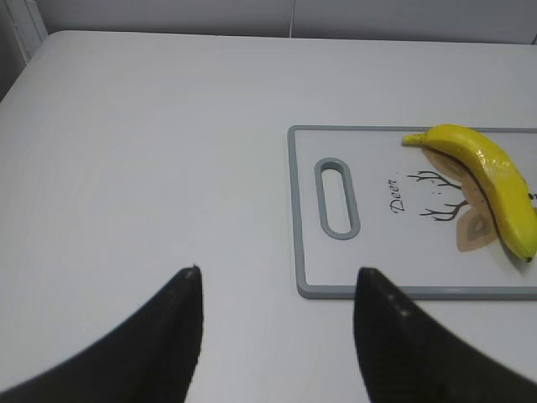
The gripper must shift which way to line up with the banana at (491, 180), left or right? Answer: Right
Moving forward 680 millimetres along where it's aimed, does the hand stay short of the banana at (491, 180)? Answer: No
